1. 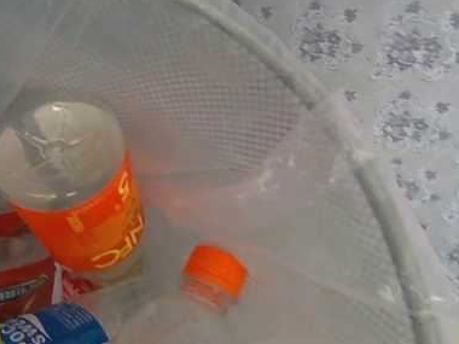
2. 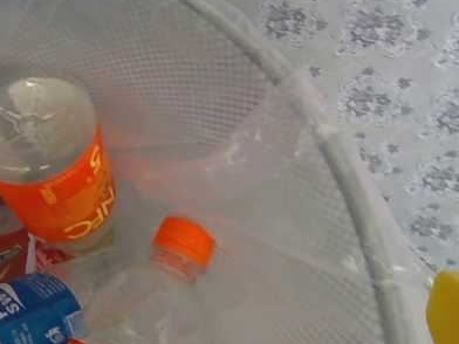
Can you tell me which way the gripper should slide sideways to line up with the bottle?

left

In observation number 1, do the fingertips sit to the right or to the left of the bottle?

right

